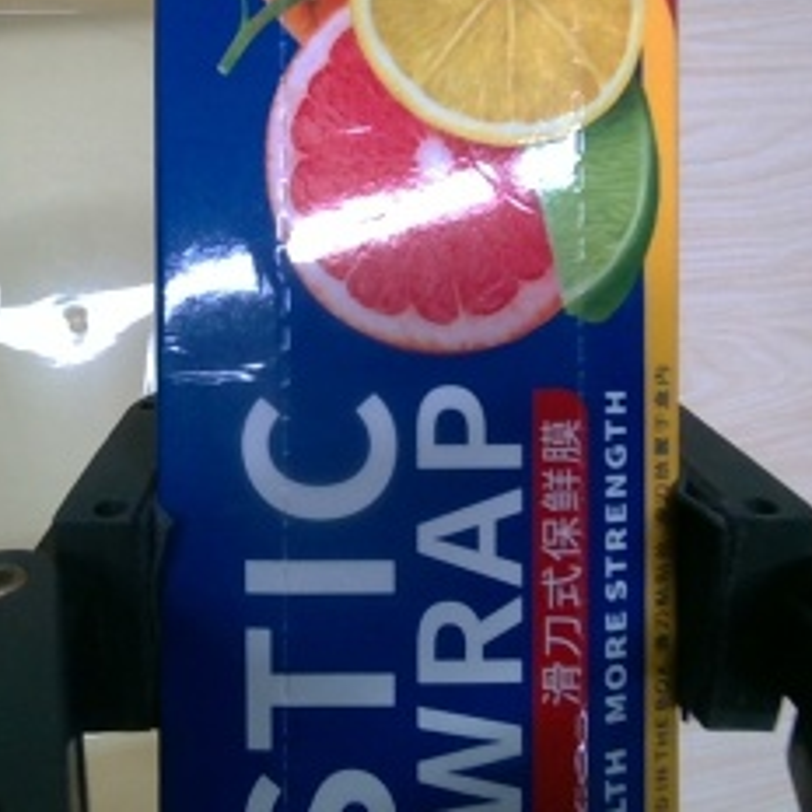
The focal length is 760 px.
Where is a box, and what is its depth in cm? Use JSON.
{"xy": [418, 120], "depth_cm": 7.9}
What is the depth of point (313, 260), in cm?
7.9
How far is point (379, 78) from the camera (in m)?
0.079
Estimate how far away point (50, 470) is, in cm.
33.5
